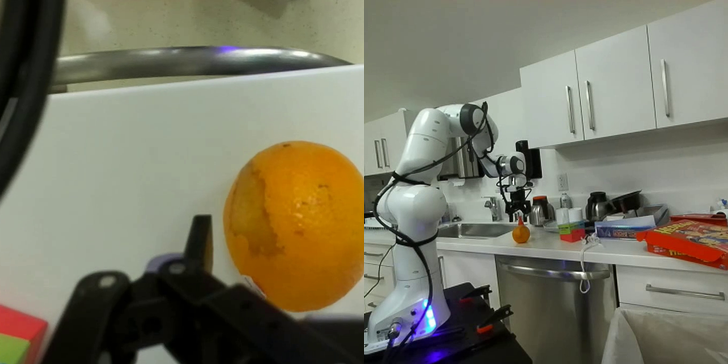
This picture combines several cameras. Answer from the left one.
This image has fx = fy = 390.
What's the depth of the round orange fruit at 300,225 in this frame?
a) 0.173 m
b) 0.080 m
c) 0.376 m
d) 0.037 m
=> a) 0.173 m
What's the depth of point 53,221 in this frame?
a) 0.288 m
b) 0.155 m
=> a) 0.288 m
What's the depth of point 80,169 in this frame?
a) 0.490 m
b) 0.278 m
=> b) 0.278 m
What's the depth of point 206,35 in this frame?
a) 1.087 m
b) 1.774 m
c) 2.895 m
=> a) 1.087 m
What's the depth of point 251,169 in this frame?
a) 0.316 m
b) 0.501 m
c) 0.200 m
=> c) 0.200 m
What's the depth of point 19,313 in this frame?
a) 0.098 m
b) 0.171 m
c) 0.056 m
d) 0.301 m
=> d) 0.301 m
